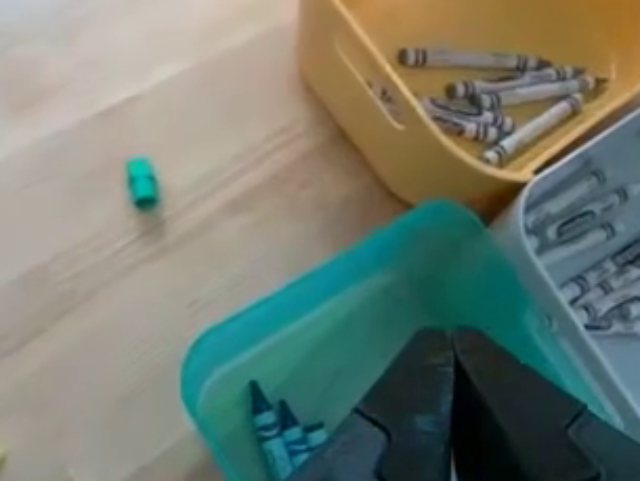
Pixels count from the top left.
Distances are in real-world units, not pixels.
distance from point (315,374) to point (93,34) is roughly 18.3cm
From the viewpoint, point (596,255) is farther than point (324,360) by approximately 4.9cm.
As the crow flies, point (389,82) to point (596,255) is 16.1cm.
The distance between the lens and point (376,19) is 35.7cm.
The estimated depth of point (93,34) from the camera is 31.9cm.
